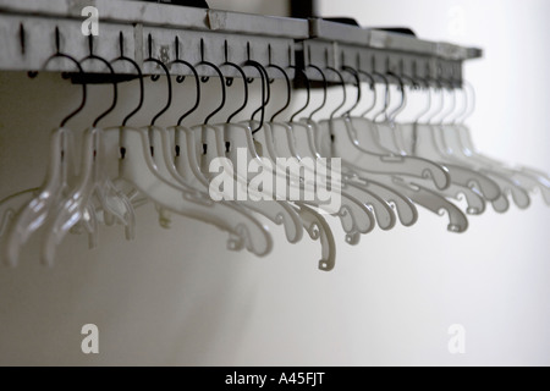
Prompt: length the hanger hook seen at (x=80, y=71) please
Response: roughly 0.3 feet

Prompt: Give me the width of the hanger hook seen at (x=80, y=71), please.
Response: roughly 0.2 feet

Prompt: distance the hanger hook seen at (x=80, y=71) and the plastic hanger seen at (x=88, y=190)
Response: roughly 0.4 feet

